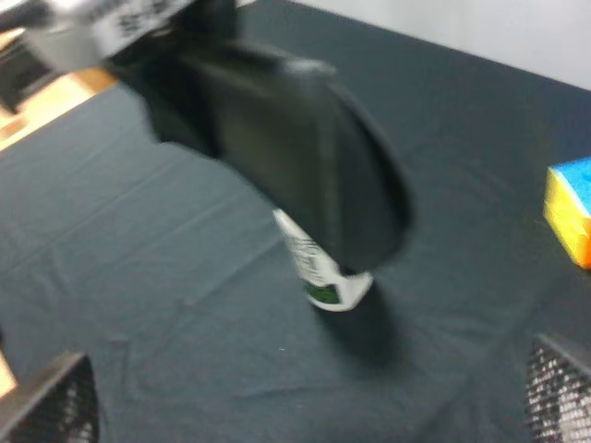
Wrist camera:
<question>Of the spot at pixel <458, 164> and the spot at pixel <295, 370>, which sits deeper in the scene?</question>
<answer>the spot at pixel <458, 164></answer>
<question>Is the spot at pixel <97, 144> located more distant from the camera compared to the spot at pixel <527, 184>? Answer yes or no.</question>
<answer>yes</answer>
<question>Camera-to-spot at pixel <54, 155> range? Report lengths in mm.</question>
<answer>~690 millimetres</answer>
